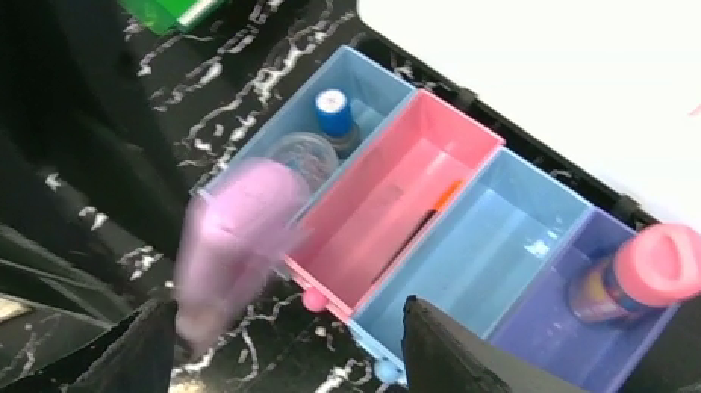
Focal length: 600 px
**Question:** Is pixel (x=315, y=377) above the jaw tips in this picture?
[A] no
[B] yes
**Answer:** A

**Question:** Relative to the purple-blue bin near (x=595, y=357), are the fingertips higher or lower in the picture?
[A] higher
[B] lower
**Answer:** A

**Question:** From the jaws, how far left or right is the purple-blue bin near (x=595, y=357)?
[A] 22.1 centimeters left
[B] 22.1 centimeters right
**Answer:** B

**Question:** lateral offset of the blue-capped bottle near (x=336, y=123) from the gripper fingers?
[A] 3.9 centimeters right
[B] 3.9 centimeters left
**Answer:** A

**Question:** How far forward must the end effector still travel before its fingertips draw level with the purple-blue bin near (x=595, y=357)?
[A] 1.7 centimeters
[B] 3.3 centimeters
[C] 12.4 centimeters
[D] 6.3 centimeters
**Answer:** C

